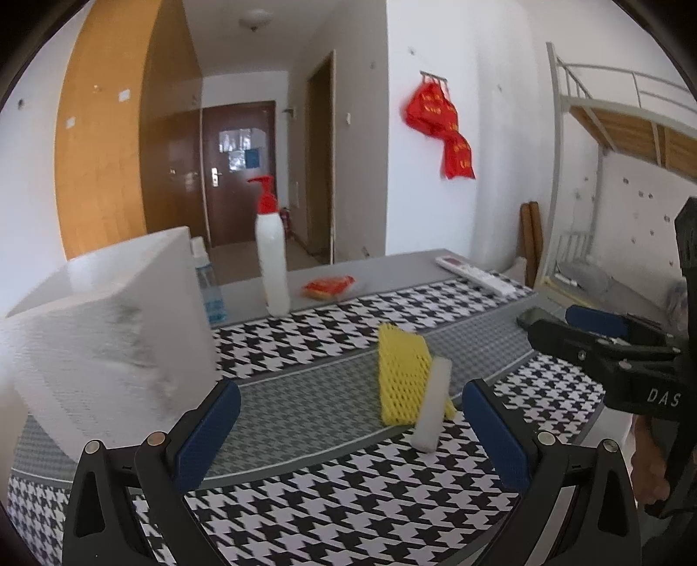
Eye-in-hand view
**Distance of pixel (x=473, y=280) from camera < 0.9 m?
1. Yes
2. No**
1.

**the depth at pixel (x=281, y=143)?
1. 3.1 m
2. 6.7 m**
1.

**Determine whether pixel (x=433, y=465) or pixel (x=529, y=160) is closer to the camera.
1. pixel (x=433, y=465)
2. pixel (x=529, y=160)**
1.

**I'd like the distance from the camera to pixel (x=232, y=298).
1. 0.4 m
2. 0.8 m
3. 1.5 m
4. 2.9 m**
1.

